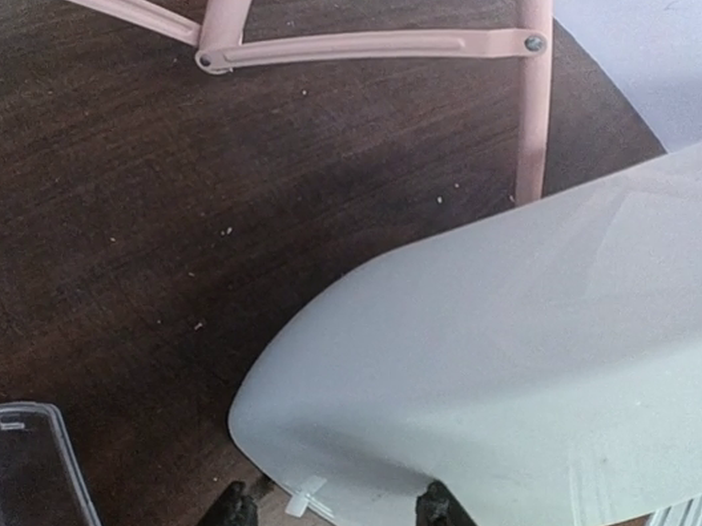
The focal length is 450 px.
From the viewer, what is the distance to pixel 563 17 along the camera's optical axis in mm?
570

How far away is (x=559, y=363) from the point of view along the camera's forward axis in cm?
7.0

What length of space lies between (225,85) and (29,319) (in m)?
0.167

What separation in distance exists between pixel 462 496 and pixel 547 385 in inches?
1.73

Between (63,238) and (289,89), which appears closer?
(63,238)

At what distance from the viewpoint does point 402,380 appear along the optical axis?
0.308ft

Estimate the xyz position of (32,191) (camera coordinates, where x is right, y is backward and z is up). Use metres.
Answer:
(-0.149, -0.172, 0.034)

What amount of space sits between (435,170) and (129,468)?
0.236 m

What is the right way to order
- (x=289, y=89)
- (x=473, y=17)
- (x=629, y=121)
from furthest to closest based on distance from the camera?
1. (x=629, y=121)
2. (x=473, y=17)
3. (x=289, y=89)

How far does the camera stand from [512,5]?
1.574 feet

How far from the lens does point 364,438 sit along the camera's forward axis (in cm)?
10.4

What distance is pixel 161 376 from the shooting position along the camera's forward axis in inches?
6.54

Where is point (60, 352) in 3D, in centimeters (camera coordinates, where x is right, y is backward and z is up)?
(-11.7, -15.2, -3.6)

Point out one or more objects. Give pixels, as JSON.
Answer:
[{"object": "clear cover", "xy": [29, 498]}]

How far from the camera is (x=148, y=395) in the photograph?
0.528ft

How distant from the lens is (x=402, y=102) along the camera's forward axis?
29.5cm

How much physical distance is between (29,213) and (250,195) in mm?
109

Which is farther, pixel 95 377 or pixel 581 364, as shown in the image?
pixel 95 377
